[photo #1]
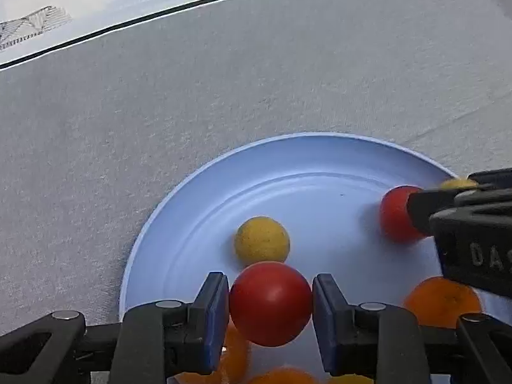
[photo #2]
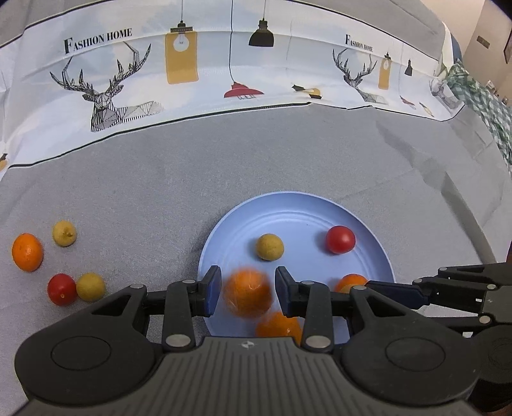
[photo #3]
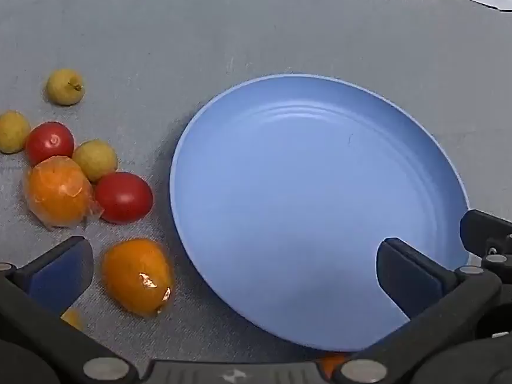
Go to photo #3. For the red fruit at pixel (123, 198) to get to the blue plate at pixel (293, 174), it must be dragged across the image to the right.
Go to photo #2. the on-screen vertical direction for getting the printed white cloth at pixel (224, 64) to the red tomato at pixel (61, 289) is down
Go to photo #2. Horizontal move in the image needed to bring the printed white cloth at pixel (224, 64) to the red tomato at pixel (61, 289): left.
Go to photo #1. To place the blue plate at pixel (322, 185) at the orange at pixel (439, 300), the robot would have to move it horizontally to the right in the image.
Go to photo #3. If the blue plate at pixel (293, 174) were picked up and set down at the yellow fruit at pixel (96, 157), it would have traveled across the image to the left.
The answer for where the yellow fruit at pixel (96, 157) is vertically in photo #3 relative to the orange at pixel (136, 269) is up.
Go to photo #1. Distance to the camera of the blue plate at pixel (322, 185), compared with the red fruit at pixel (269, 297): farther.
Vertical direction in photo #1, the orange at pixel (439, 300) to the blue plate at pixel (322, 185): up.
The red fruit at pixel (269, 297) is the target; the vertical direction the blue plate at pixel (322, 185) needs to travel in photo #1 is down.
